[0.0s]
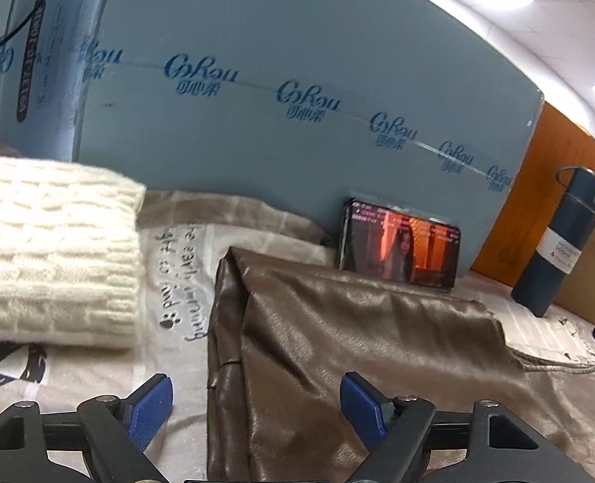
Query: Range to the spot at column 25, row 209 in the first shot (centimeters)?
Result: 15
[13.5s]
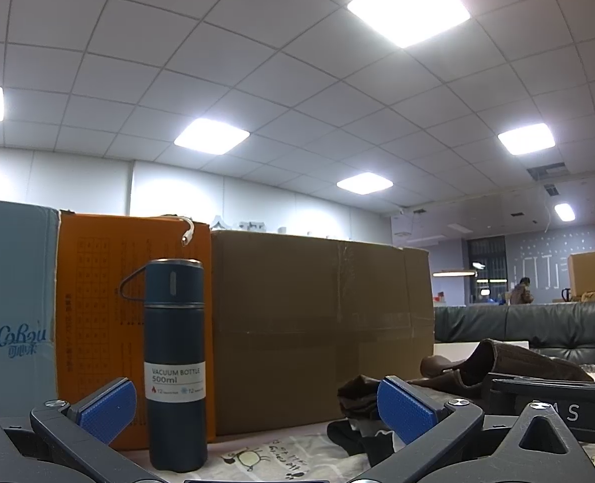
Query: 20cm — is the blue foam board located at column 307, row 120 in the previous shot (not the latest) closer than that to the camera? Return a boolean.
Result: False
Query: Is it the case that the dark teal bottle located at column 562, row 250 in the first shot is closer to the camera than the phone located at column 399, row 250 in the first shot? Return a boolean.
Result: False
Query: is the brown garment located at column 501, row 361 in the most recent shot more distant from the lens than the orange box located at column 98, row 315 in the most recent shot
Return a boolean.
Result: False
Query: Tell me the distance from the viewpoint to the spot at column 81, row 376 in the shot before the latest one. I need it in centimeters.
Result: 13
